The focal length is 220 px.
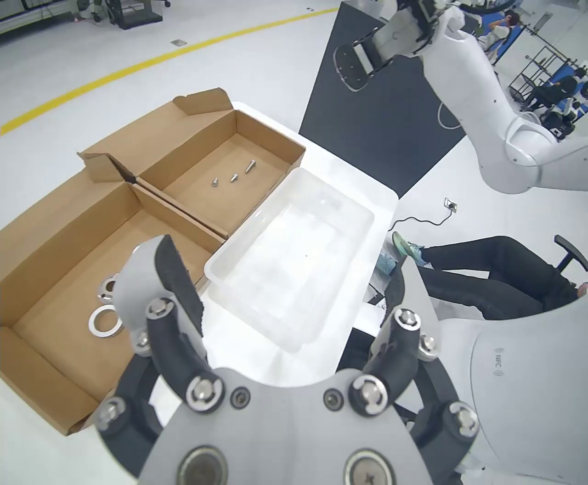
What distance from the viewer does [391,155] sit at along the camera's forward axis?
116.9 centimetres

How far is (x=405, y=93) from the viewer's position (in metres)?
0.922

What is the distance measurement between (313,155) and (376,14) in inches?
31.47

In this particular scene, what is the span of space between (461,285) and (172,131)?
4.132ft

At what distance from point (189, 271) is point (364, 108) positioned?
3.696ft

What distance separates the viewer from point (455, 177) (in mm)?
2088

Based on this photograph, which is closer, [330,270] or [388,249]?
[330,270]

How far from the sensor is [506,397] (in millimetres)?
239

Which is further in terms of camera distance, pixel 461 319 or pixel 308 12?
pixel 308 12

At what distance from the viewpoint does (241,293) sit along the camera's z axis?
1.356 feet

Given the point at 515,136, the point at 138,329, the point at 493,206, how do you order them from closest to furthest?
1. the point at 138,329
2. the point at 515,136
3. the point at 493,206

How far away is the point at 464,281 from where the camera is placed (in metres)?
0.956

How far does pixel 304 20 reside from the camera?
323.4cm

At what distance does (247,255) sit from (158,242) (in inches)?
13.84

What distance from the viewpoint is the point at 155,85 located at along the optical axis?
1.705m

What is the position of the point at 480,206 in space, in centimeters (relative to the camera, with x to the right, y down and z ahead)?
(182.7, -36.9, 197.4)

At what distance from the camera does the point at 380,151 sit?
118.4 centimetres

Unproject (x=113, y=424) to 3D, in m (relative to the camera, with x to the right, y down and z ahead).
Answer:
(-0.051, 0.053, 0.059)

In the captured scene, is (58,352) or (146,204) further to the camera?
(146,204)

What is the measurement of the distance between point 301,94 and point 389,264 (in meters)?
1.932

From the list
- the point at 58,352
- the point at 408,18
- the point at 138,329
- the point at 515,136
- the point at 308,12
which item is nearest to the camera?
the point at 138,329

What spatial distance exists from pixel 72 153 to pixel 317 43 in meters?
3.319

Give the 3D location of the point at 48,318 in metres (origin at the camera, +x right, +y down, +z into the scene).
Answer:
(-0.382, 0.116, 0.322)
